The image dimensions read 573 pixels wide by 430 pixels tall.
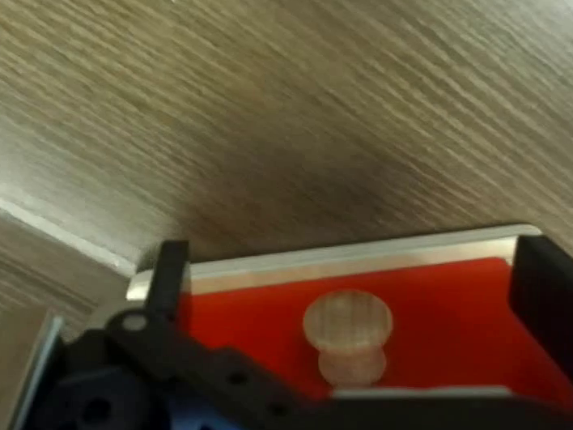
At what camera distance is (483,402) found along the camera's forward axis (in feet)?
0.325

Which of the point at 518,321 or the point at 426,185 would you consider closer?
the point at 518,321

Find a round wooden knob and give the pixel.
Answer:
(349, 325)

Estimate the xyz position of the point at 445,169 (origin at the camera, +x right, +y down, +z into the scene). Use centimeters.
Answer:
(5.4, -1.6, 20.6)

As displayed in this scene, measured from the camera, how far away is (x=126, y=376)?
10.8 cm

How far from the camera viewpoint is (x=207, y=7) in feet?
0.596

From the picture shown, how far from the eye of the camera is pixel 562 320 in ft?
0.470

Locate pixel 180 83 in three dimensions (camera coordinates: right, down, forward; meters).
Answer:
(-0.035, -0.043, 0.191)

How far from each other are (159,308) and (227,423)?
43 mm

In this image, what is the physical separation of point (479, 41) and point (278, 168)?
76 mm

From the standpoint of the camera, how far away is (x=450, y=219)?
8.45 inches

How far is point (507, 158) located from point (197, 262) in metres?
0.115

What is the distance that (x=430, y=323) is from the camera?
7.10 inches

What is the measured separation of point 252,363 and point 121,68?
0.416ft

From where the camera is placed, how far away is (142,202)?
0.211 metres

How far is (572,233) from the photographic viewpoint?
8.53 inches

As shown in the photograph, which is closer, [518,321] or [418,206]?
[518,321]
